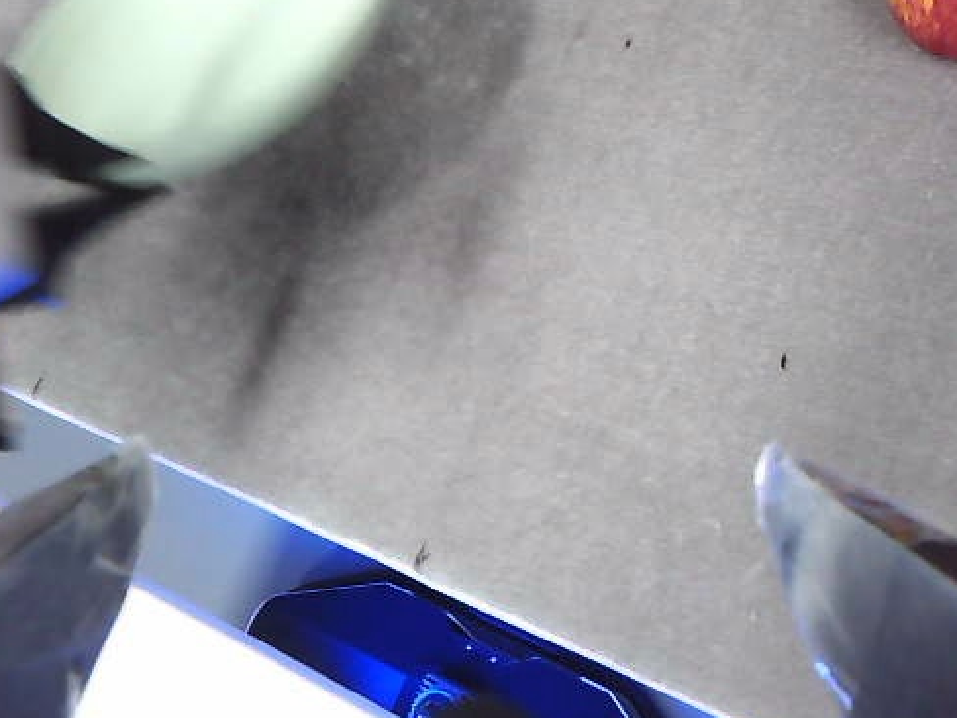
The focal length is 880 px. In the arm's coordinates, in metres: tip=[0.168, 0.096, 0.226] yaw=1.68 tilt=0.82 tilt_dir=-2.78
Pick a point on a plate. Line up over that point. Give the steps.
Plate: pixel (222, 18)
Where the gripper would land: (611, 604)
Gap right in the picture ≈ -0.177 m
Gap up in the picture ≈ 0.279 m
Picture right, in the arm's axes = (cos(yaw), sin(yaw)) = (cos(1.68), sin(1.68)) = (-0.109, 0.994)
Picture up, in the arm's axes = (-sin(yaw), cos(yaw)) = (-0.994, -0.109)
Move = gap right * picture right + gap up * picture up = -0.177 * (-0.109, 0.994) + 0.279 * (-0.994, -0.109) = (-0.258, -0.206) m
Target = tip + move = (0.168, 0.096) + (-0.258, -0.206) = (-0.090, -0.110) m
Distance to move = sqrt((-0.258)^2 + (-0.206)^2) = 0.330 m
Lined up to begin with (within 0.02 m)? 0.330 >= 0.02, so no
